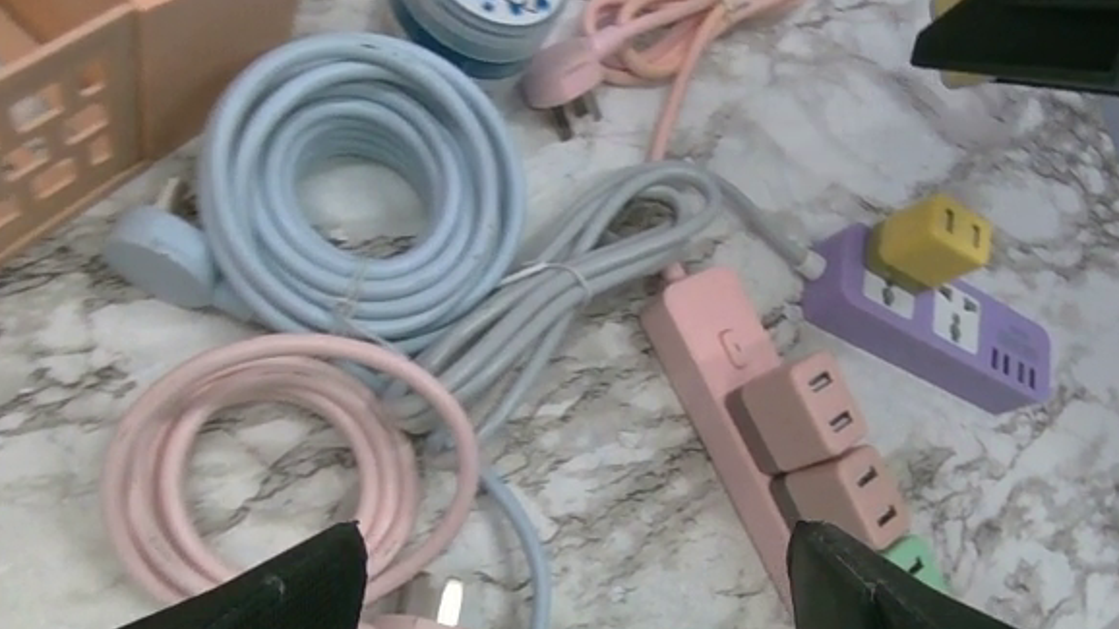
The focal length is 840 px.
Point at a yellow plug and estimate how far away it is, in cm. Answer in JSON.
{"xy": [932, 240], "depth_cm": 39.2}
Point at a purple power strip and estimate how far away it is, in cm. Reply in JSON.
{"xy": [943, 333], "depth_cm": 44.5}
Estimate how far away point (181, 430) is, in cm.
27.1
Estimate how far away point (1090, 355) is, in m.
0.56
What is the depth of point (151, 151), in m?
0.29
